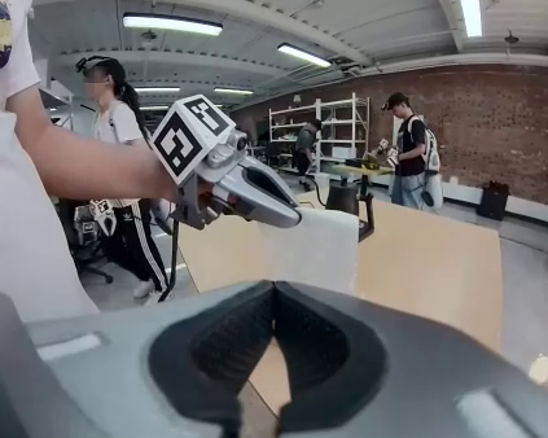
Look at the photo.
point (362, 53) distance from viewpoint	9.4 ft
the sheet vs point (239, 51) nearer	The sheet
